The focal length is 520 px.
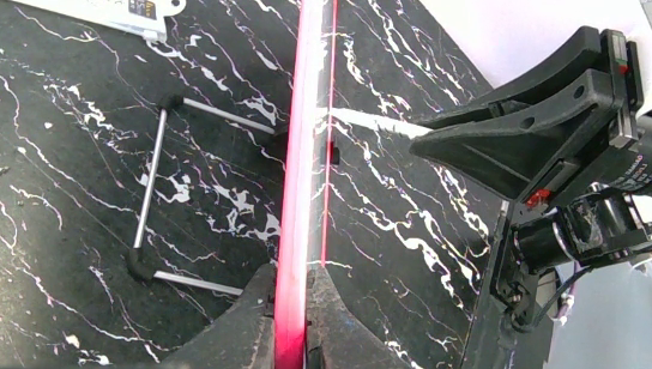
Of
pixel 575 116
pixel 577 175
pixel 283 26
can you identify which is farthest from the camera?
pixel 283 26

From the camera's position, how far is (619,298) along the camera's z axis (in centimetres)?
80.3

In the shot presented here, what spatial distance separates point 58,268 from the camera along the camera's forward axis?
1.017 feet

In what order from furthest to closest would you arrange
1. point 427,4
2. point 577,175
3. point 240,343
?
point 427,4, point 577,175, point 240,343

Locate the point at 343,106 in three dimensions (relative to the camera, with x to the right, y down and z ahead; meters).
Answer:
(0.018, -0.083, 0.557)

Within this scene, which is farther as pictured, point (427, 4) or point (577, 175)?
point (427, 4)

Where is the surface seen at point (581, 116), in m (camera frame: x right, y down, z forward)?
(0.136, -0.036, 0.284)

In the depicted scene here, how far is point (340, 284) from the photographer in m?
0.455

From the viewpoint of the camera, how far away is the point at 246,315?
0.099m

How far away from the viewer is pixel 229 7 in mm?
505

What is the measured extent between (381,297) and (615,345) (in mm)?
457

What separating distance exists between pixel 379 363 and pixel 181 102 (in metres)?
0.377

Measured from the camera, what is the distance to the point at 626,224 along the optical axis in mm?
549

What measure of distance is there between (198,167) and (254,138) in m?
0.069

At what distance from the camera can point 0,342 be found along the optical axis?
274 mm

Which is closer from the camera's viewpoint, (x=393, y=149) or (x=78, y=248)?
(x=78, y=248)

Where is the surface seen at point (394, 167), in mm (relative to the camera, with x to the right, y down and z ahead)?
(74, -18, 572)

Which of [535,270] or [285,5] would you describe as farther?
[535,270]

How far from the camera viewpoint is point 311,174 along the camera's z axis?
12.0 centimetres

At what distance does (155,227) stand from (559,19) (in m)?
0.647

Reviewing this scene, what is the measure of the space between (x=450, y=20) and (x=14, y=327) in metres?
0.701

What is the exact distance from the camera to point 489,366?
0.540m

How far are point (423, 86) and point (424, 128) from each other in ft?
1.111
